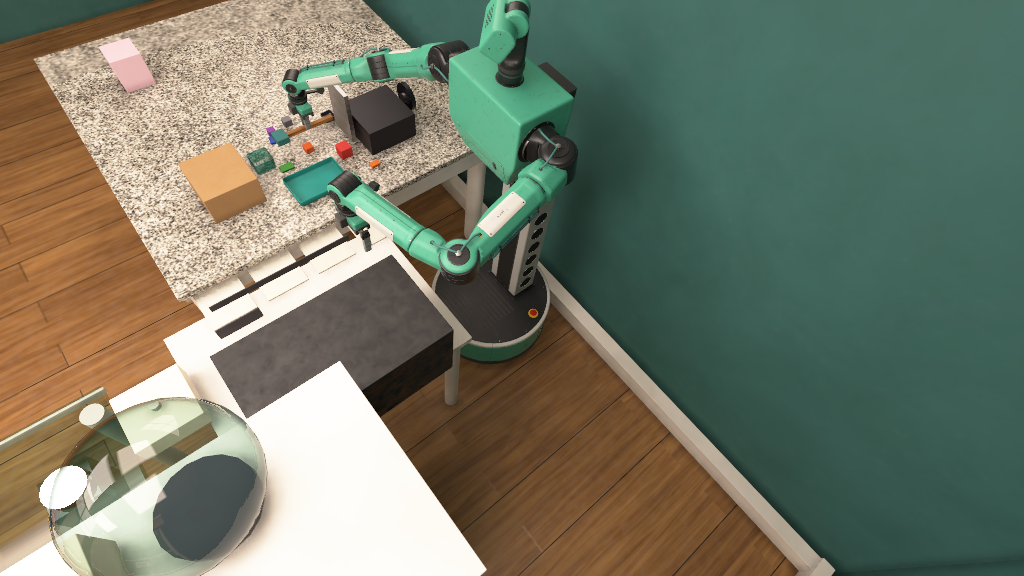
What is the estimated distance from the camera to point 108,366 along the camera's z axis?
2.46m

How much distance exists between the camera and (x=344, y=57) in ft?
8.36

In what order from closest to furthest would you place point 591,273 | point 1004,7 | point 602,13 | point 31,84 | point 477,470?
1. point 1004,7
2. point 602,13
3. point 477,470
4. point 591,273
5. point 31,84

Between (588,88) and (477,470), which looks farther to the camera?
(477,470)

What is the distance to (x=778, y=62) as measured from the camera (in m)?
1.39

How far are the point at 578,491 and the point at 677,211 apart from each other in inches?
51.90

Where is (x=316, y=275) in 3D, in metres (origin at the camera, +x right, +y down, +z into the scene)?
(-0.735, -0.047, 2.004)

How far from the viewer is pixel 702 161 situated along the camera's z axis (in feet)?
5.74

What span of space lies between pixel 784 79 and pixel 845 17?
0.20m

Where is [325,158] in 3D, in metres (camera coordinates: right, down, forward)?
(-0.777, -0.539, 2.219)

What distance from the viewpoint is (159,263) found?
6.208ft

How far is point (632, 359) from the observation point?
9.053 feet

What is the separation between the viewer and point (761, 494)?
2475 millimetres

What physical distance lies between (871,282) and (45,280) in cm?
351.5

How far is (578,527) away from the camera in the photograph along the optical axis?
7.645 ft

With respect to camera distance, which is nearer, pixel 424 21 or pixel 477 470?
pixel 477 470

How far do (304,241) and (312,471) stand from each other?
1.23m

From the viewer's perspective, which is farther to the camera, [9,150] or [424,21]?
[9,150]

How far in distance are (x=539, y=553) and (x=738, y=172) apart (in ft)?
5.61

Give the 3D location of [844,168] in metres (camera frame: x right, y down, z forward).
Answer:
(0.873, -0.314, 1.399)

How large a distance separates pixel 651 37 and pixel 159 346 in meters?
2.52

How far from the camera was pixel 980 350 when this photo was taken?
4.485 ft

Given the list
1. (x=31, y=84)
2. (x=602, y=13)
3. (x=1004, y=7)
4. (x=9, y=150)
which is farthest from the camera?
(x=31, y=84)
